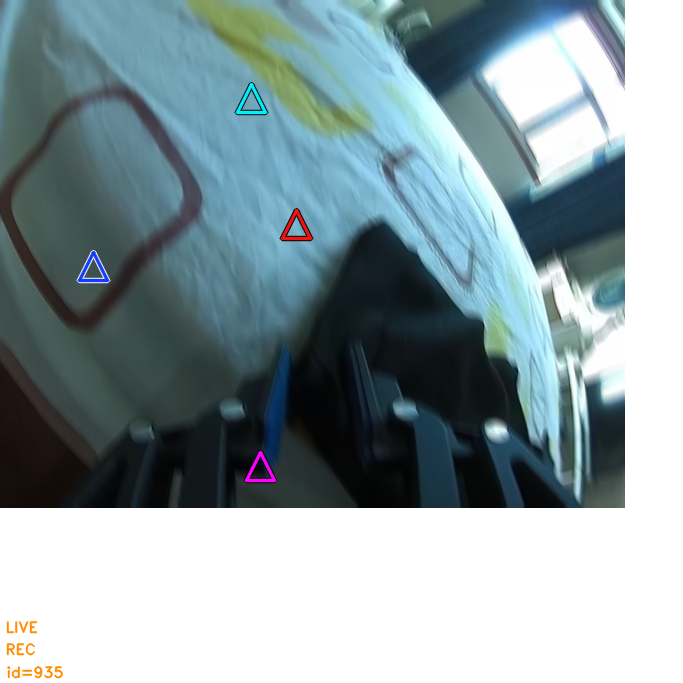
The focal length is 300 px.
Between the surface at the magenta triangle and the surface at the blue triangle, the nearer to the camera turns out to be the surface at the magenta triangle.
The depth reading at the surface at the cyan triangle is 8.8in.
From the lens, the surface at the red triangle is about 7.6in away.
